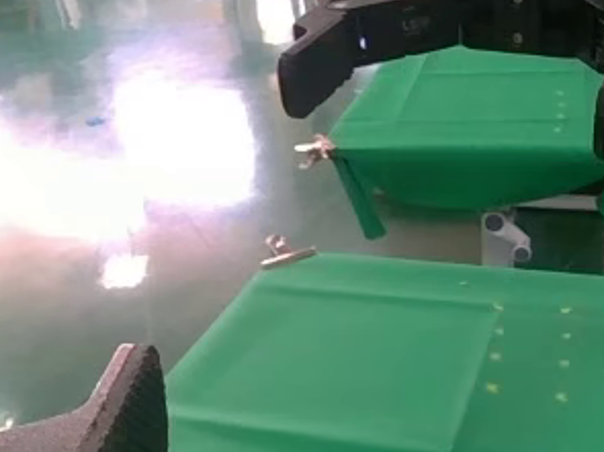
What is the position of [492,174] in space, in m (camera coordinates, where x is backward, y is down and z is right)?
(-1.643, -0.093, 0.354)

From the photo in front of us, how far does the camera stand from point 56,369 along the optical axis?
2.171 m

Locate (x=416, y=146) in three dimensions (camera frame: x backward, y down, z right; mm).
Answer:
(-1643, -143, 213)

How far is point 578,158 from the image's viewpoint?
5.247 feet

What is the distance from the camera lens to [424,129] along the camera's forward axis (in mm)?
1709

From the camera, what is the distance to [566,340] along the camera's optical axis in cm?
99.2

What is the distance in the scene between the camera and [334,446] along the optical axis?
85.2 centimetres

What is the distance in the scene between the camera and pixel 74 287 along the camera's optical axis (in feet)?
8.232

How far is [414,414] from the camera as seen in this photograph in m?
0.892

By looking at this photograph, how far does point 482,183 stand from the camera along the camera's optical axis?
5.424 feet

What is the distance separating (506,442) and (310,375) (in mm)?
231

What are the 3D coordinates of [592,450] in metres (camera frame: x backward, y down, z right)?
(-0.820, 0.217, 0.281)

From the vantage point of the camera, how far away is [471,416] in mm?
880
